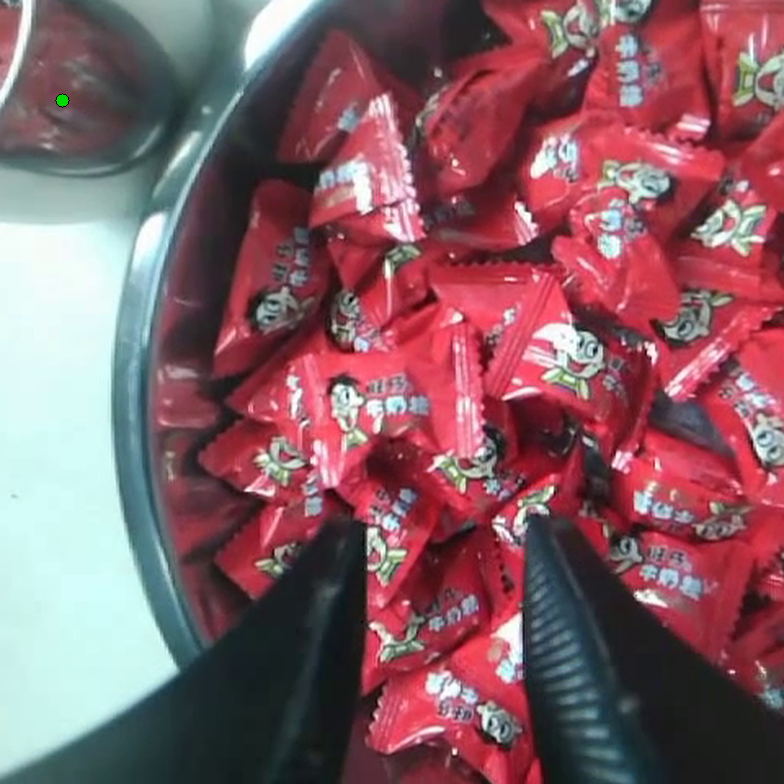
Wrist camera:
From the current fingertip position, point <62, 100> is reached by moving 0.06 meters to the left, 0.06 meters up and 0.04 meters forward.
